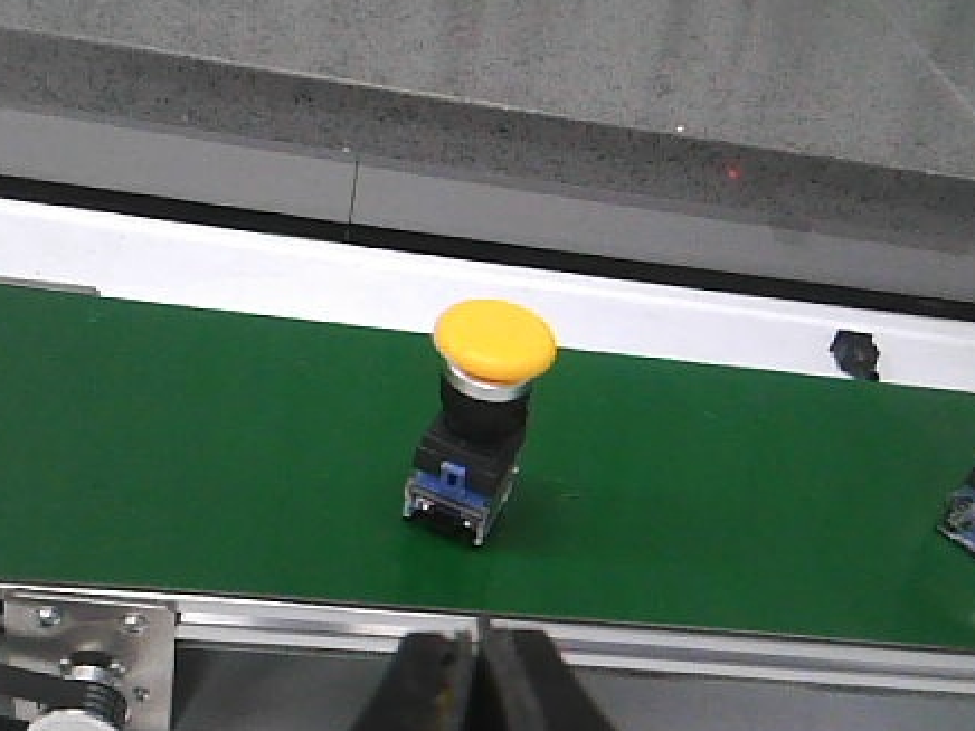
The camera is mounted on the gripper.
Prompt: Find the true width of the yellow button. Tell me briefly.
Response: It measures about 3.6 centimetres.

Prompt: What's the distance from my viewpoint to the yellow button? Tell me briefly.
Response: It's 32.8 centimetres away.

